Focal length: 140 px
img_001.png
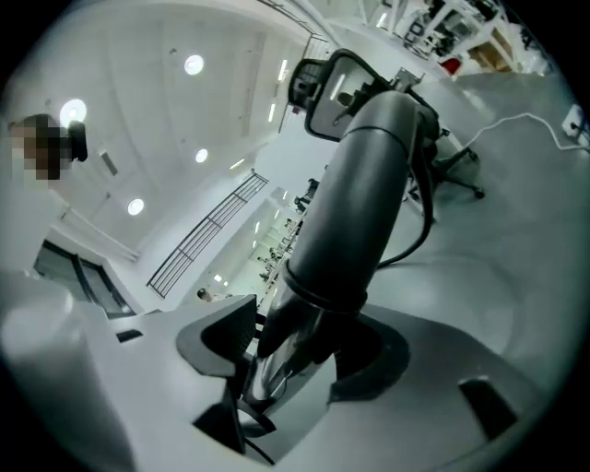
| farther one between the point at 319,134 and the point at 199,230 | The point at 199,230 |
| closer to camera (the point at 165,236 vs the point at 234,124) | The point at 165,236 |
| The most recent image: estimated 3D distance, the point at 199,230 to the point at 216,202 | 138 cm |
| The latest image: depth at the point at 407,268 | 78 cm |
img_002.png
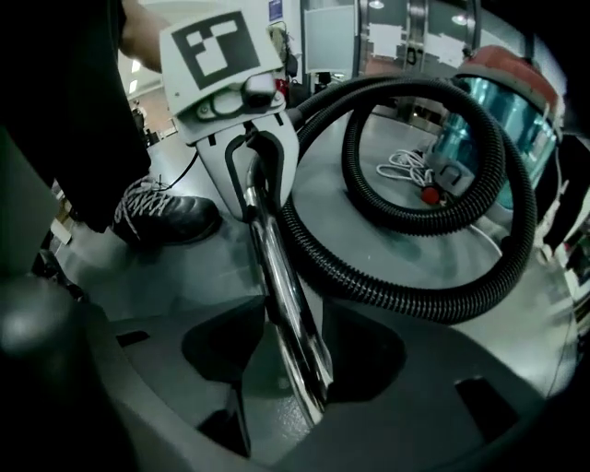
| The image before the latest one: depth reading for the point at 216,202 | 521 cm |
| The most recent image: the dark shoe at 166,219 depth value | 20 cm |
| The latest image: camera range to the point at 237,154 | 43 cm |
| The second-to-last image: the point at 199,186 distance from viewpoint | 525 cm |
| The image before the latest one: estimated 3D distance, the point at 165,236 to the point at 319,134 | 576 cm |
